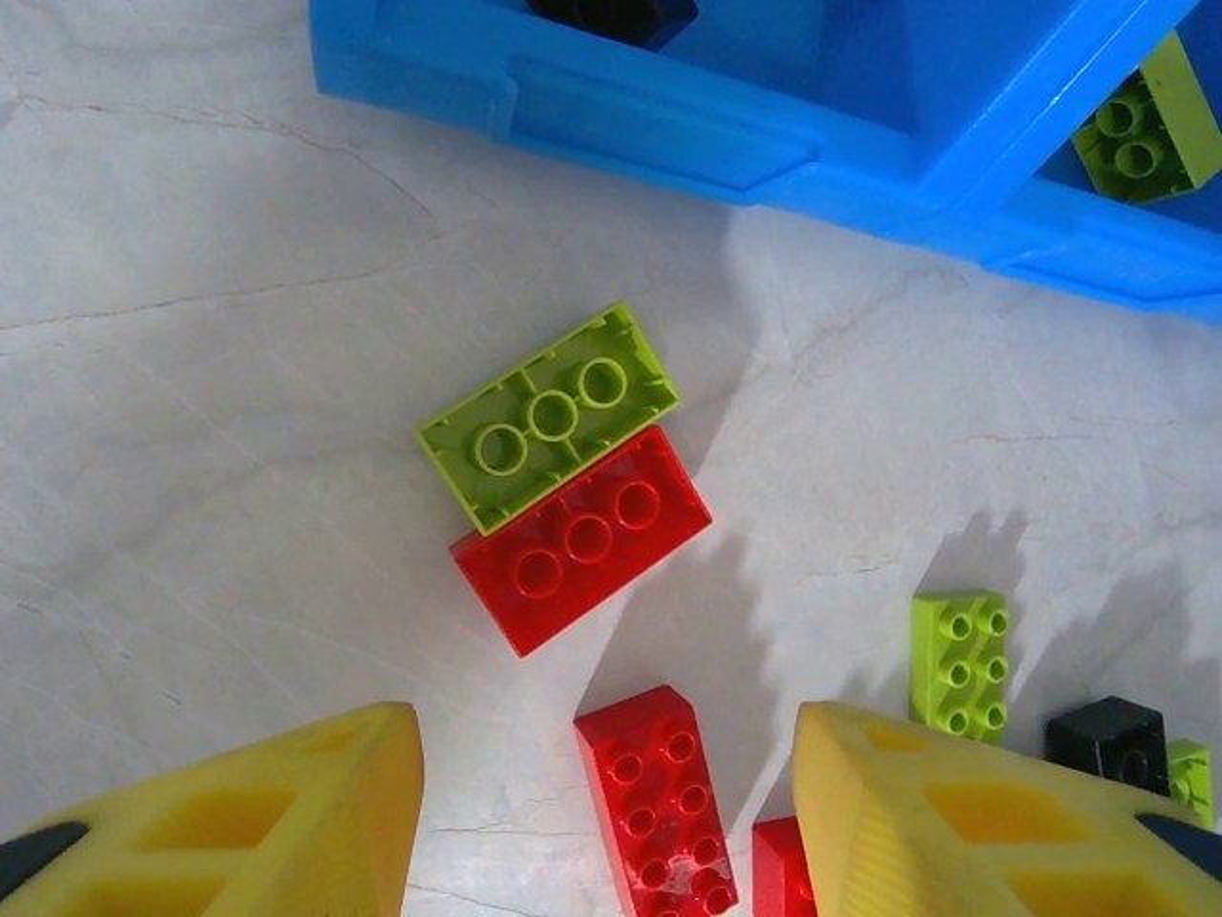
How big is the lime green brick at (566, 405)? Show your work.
Physical size ~ 6.4 cm
Edge pixels: (448, 485), (650, 350)
Size in the image = sqrt((650 - 448)**2 + (485 - 350)**2) = 243 px
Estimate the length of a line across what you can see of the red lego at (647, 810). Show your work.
Physical size ~ 3.3 cm
Edge pixels: (599, 822), (713, 795)
Size in the image = sqrt((713 - 599)**2 + (822 - 795)**2) = 117 px
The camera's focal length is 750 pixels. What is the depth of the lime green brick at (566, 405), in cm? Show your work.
Distance = focal length * physical size / size in the image = 750 * 6.4 / 243 = 19.8 cm
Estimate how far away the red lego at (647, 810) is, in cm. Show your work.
Distance = focal length * physical size / size in the image = 750 * 3.3 / 117 = 21.2 cm
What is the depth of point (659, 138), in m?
0.176
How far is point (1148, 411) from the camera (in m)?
0.286
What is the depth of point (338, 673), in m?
0.200
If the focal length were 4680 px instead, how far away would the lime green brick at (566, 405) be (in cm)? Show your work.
Distance = focal length * physical size / size in the image = 4680 * 6.4 / 243 = 123.3 cm
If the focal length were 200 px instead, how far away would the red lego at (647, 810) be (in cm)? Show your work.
Distance = focal length * physical size / size in the image = 200 * 3.3 / 117 = 5.6 cm
